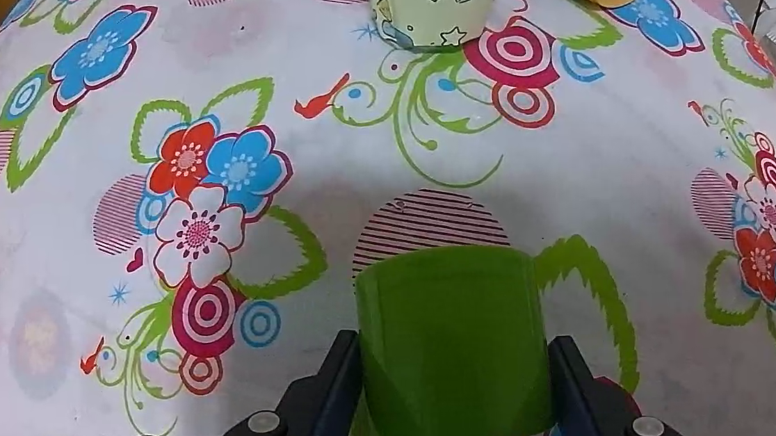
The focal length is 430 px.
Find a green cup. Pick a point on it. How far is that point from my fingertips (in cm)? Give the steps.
Where the fingertips would meet: pixel (450, 343), depth ≈ 13.1 cm
Green cup: pixel (448, 321), depth ≈ 9.5 cm
Forward = object depth − fingertip depth = 9.5 − 13.1 = -3.6 cm
Right of the fingertips ≈ 0.0 cm
Down from the fingertips ≈ -1.5 cm
Straight-line distance = √(forward² + right² + down²) = √((-3.6)² + 0.0² + (-1.5)²) = 3.9 cm
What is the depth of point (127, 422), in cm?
11.0
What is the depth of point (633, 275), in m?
0.158
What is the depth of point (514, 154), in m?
0.175
